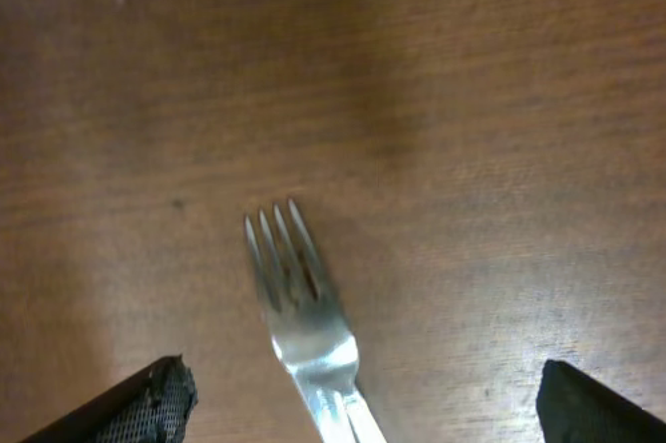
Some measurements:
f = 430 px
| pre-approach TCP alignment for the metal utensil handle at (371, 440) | 0.4cm right / 8.1cm down |
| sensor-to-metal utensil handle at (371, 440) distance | 17.3cm |
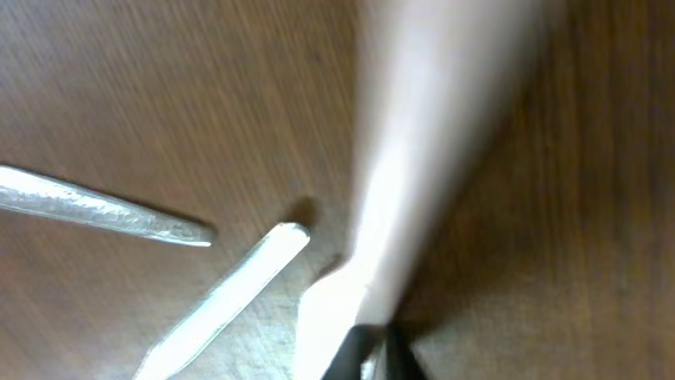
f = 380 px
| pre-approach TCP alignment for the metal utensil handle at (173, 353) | 6.1cm left / 1.7cm down |
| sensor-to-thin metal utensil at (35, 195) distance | 9.8cm |
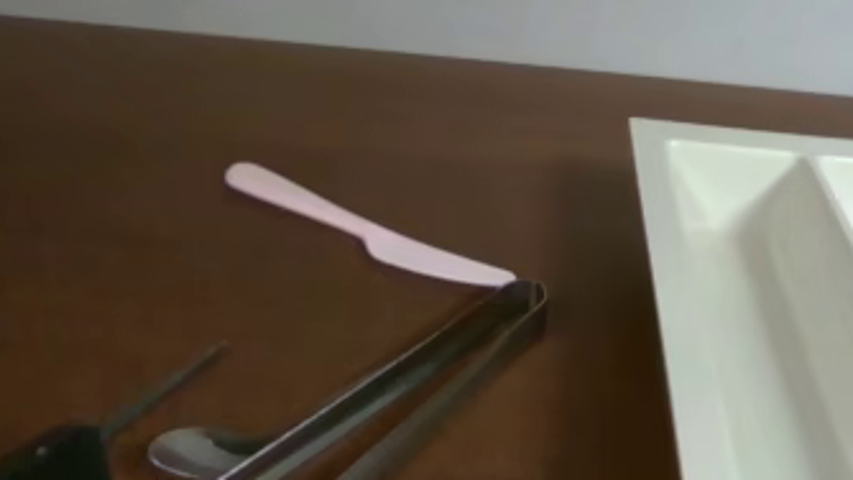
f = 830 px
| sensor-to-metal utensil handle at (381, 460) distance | 29.6cm |
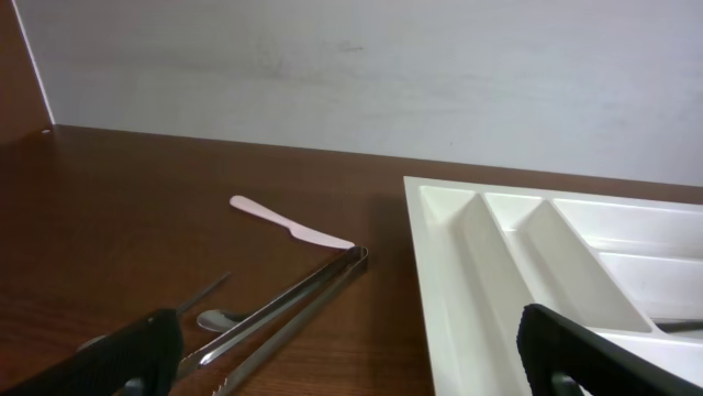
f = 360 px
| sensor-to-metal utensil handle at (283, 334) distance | 28.6cm |
